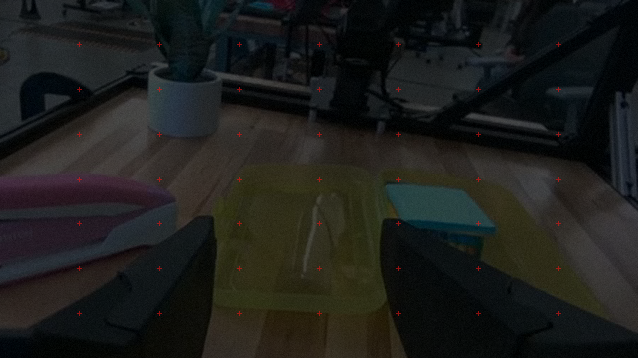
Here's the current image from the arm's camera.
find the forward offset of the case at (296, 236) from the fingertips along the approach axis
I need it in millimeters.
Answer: 276 mm.
